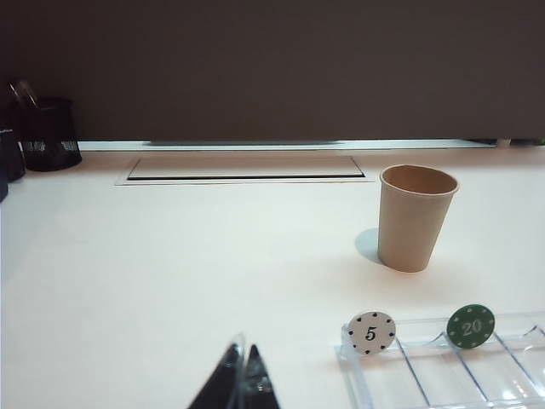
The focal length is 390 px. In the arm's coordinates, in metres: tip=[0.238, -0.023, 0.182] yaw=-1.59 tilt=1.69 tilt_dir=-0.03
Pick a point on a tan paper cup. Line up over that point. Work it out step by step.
Tan paper cup: at (414, 217)
Going straight down, the gripper lands: below the image
Offset right in the image ≈ 0.132 m
Offset up in the image ≈ 0.258 m
Image right, in the arm's axes = (cos(yaw), sin(yaw)) = (cos(-1.59), sin(-1.59)) = (-0.019, -1.000)
Image up, in the arm's axes = (-sin(yaw), cos(yaw)) = (1.000, -0.019)
Move = offset right × image right + offset up × image up = 0.132 × (-0.019, -1.000) + 0.258 × (1.000, -0.019) = (0.255, -0.137) m
Goal = tip + move = (0.238, -0.023) + (0.255, -0.137) = (0.493, -0.160) m
Length of the move = √(0.255² + (-0.137)²) = 0.289 m
Lined up already (within 0.02 m)? 0.289 ≥ 0.02, so no
